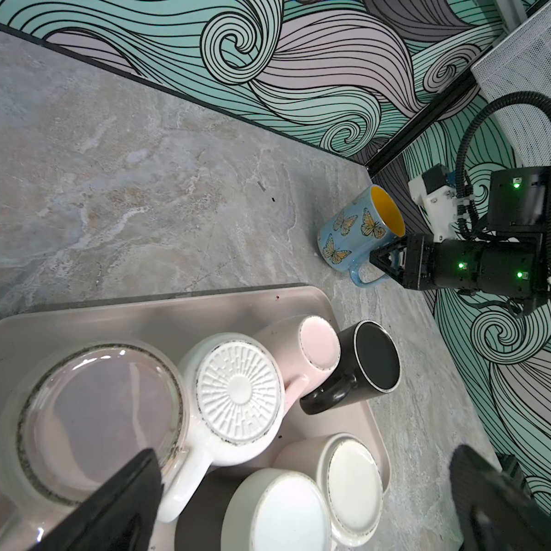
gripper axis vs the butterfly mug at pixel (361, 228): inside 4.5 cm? No.
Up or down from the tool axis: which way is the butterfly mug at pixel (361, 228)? Down.
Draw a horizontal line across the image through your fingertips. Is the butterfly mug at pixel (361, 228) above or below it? Above.
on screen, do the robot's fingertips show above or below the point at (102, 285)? Below.
